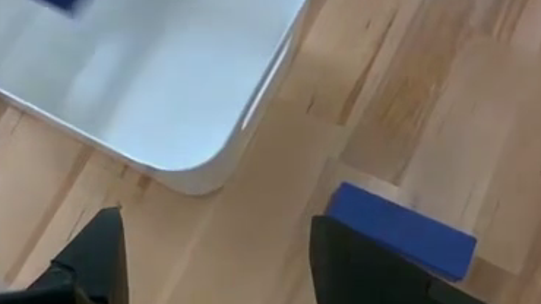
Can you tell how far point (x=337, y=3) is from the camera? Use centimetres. about 33 centimetres
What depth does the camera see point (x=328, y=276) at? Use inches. about 4 inches
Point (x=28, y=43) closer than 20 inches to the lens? yes
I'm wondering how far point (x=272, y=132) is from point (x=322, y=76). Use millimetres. about 49 millimetres
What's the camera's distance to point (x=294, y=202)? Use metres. about 0.28 metres
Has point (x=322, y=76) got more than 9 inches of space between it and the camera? yes
